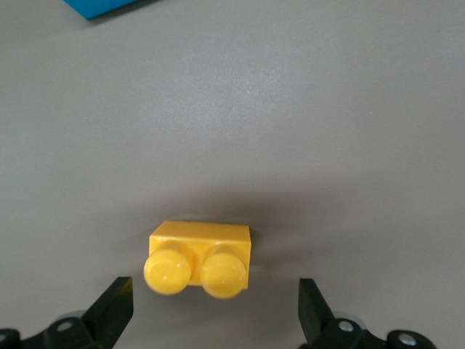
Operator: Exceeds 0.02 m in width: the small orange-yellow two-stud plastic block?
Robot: yes
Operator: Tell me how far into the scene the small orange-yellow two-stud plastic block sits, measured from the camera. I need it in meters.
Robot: about 0.167 m
